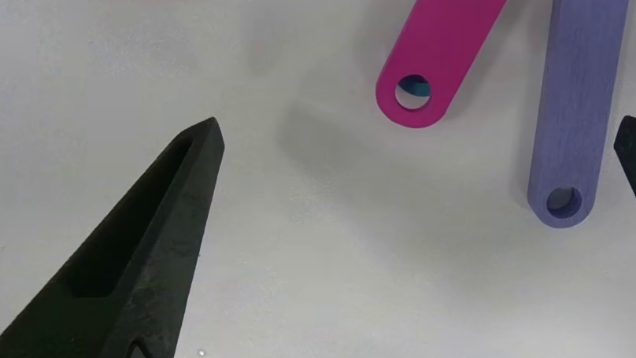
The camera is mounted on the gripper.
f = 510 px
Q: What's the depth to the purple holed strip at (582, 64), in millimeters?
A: approx. 127 mm
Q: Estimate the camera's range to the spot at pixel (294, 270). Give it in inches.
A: approx. 6.3 in
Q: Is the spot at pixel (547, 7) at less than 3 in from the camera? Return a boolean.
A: false
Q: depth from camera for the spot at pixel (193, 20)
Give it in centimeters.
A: approx. 13.9 cm
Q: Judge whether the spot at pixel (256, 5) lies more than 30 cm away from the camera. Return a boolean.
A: false
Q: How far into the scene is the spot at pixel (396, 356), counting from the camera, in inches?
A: approx. 6.6 in
